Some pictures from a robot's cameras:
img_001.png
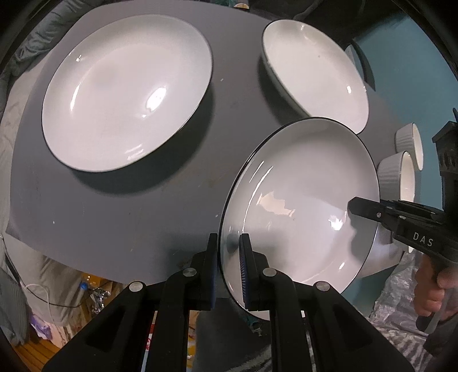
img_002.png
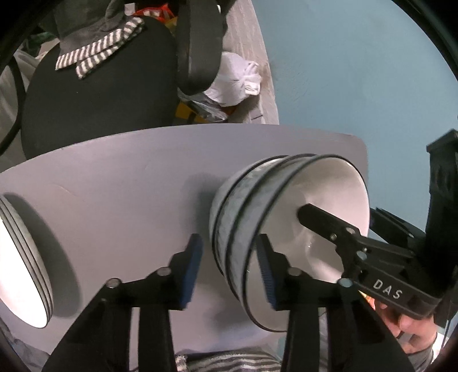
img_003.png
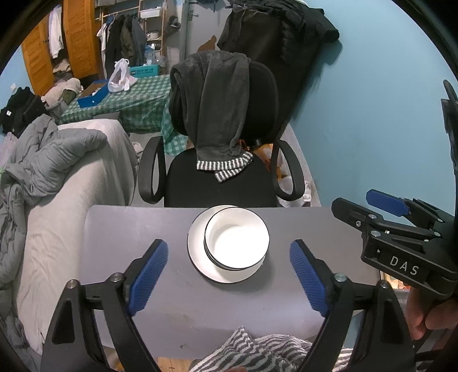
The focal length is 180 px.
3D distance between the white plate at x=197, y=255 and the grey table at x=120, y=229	21.0cm
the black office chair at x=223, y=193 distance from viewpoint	73.3cm
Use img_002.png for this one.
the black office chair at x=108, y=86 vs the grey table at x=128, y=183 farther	the black office chair
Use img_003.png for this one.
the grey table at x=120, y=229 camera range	37.5cm
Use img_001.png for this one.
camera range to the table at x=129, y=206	14.6cm
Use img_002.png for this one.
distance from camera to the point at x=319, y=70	29.4cm
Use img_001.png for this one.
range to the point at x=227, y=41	15.4cm
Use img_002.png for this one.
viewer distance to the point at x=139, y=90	29.8cm
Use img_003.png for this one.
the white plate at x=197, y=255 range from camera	35.2cm
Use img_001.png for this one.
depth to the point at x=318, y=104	17.3cm
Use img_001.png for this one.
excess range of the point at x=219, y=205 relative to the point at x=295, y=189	2.7cm
